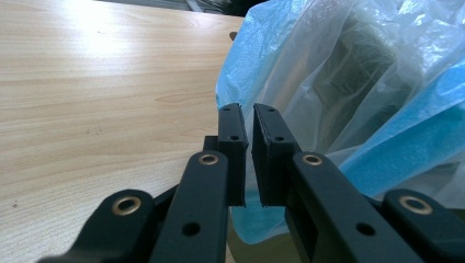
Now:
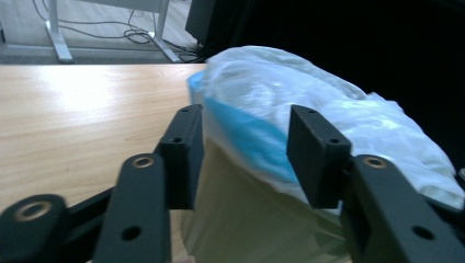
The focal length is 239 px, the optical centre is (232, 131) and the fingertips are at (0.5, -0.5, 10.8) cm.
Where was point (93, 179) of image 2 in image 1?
[118, 146]
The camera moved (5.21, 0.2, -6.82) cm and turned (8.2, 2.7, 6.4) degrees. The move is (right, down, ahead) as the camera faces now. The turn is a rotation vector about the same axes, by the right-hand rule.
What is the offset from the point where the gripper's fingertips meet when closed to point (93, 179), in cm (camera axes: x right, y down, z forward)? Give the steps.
Match in image 1: (118, 146)
Lens distortion: small
With the camera's turn undone = (118, 146) rotated by (-8.2, -2.7, -6.4) degrees = (105, 196)
Shift in y = 196 - 179 = 17 px
Pixels from centre = 196 - 131 = 65 px
Depth = (focal length · move down - pixels from centre · move ahead) / shift = (239 · 0.2 - 65 · (-6.82)) / 17 = (47.8 - (-443.3)) / 17 = 491.1 / 17 = 28.9 cm
Right of the camera = (x - centre x) · depth / focal length = (93 - 232) · 28.9 / 239 = -16.8 cm
Down from the camera = (y - centre y) · depth / focal length = (179 - 131) · 28.9 / 239 = 5.8 cm
Offset = (right, down, depth) - fingertips = (-16.8, 5.8, 28.9) - (0.5, -0.5, 10.8) = (-17.3, 6.3, 18.1) cm
Is that point where the fingertips would close? no
